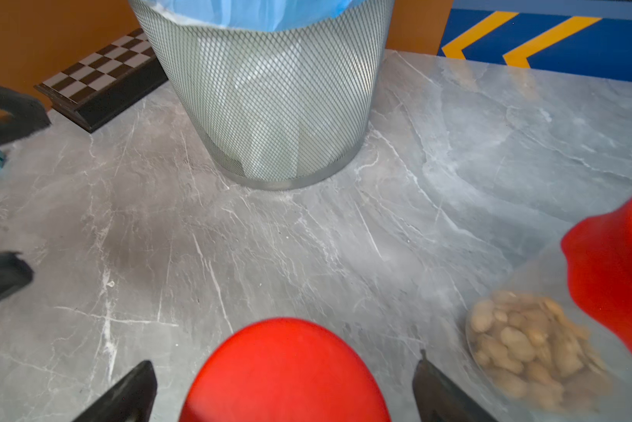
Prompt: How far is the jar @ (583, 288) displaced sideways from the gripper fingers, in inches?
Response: 4.7 in right.

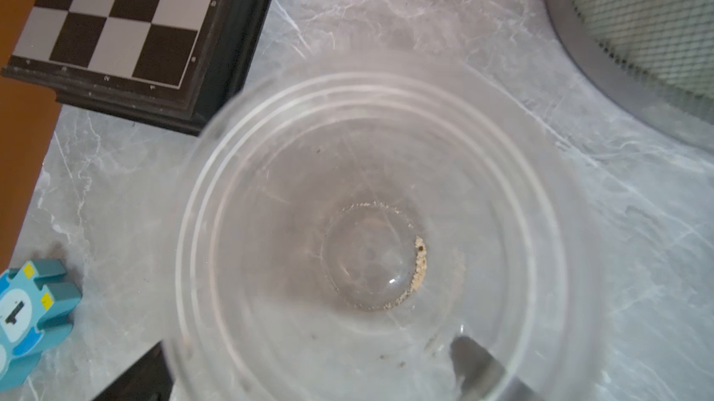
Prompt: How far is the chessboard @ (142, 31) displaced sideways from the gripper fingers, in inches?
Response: 4.3 in left.

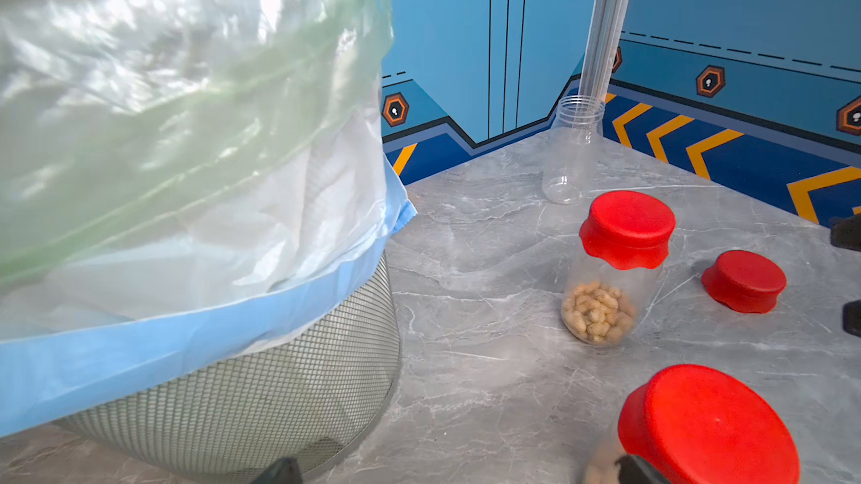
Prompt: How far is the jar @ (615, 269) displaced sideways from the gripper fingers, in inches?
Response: 5.0 in right.

